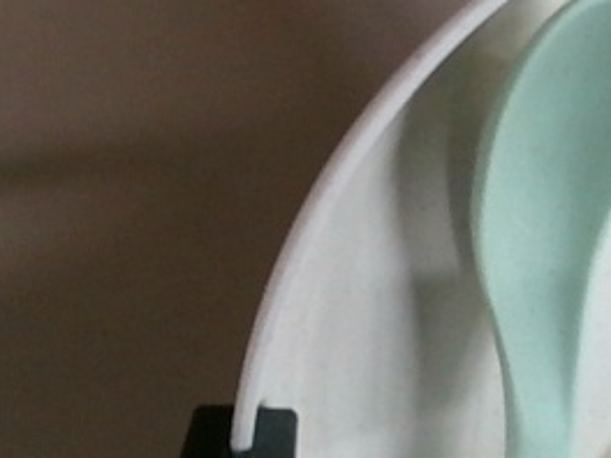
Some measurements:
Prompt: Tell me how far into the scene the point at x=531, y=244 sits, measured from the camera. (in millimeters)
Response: 165 mm, roughly.

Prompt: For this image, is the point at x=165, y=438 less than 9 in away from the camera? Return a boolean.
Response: false

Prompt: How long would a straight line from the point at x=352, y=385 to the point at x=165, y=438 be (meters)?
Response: approx 0.128 m

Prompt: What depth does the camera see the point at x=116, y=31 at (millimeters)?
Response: 225 mm.

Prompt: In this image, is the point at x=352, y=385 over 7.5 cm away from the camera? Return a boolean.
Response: true

